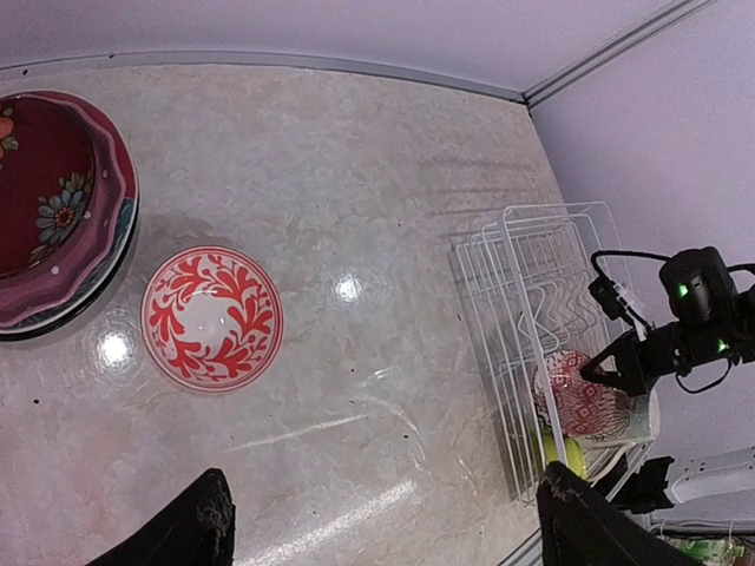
Please state the horizontal and vertical adjustment that aligns the gripper's axis with the red-patterned bowl at [45, 144]. (in centimetres) A rough figure will do. Count left and down as positive.
[27, -8]
tcp to the pink plate at [210, 303] along the approach axis, how far
(in centimetres) A rough figure will do.
24
What depth would a depth sensor at the camera report for the red-patterned bowl at [45, 144]? (in centimetres) A rough figure will do.
25
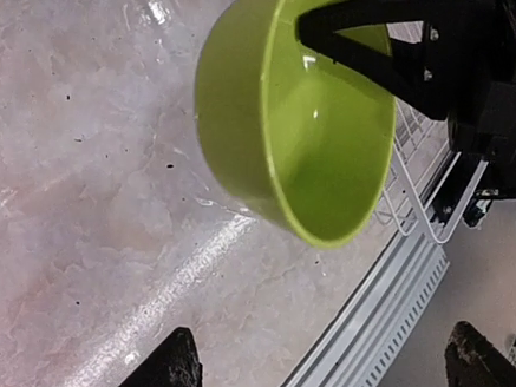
tcp to the bowl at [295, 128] along the approach axis, how far
(in centimetres) A rough figure will do.
14
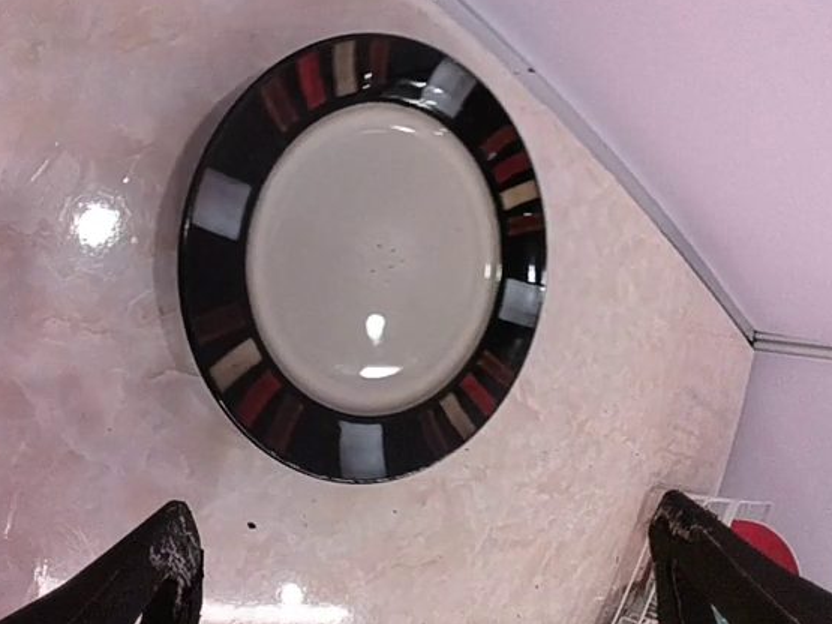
tcp to the plate at [363, 239] along the approach axis, how far
(in centimetres) A rough figure will do.
18
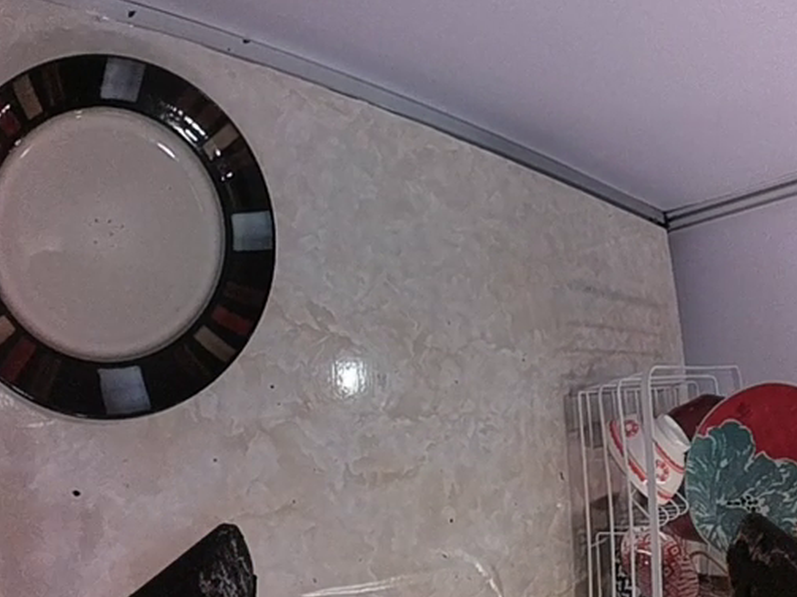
tcp to the plate at [125, 235] along the approach axis, how far
(in centimetres) A rough figure will do.
21
